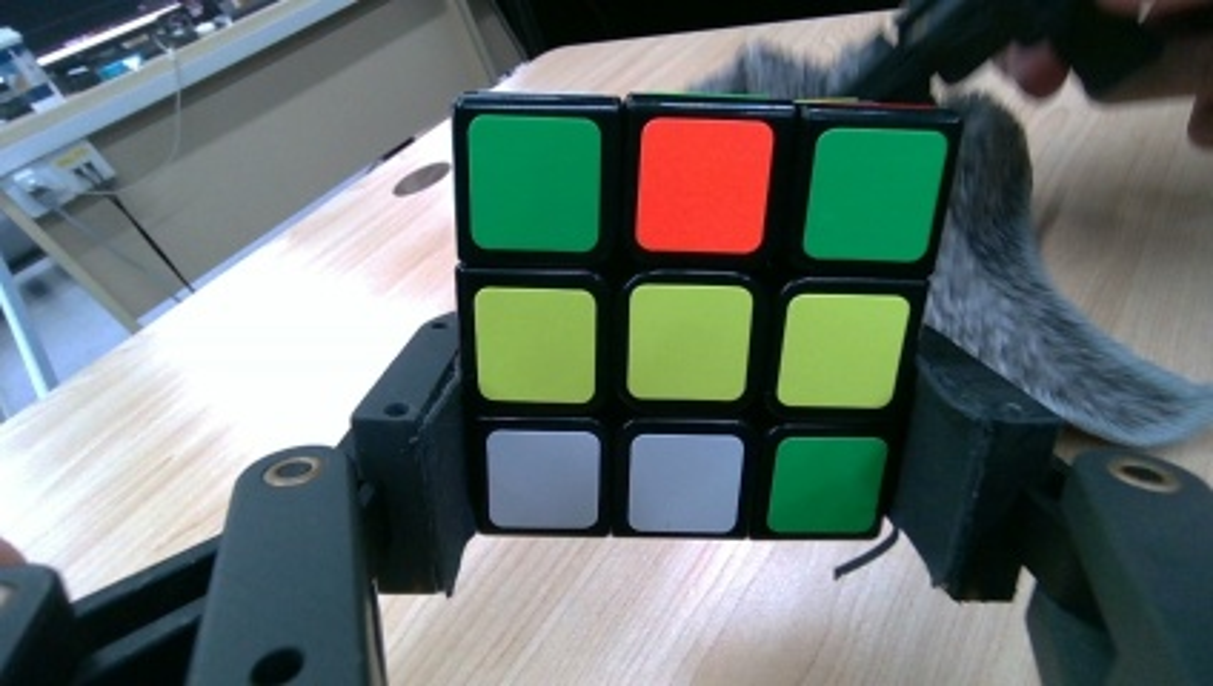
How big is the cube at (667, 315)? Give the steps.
True size ≈ 6.1 cm
Endpoints: (458, 311), (918, 320)
Apparent size = √((918 − 458)² + (320 − 311)²) = 460 px
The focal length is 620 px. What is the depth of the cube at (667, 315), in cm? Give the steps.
Distance = focal length × true size ÷ apparent size = 620 × 6.1 ÷ 460 = 8.2 cm
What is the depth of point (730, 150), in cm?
7.5
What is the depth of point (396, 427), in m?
0.072
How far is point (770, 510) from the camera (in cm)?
8.9
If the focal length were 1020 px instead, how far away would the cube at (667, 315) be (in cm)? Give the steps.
Distance = focal length × true size ÷ apparent size = 1020 × 6.1 ÷ 460 = 13.5 cm
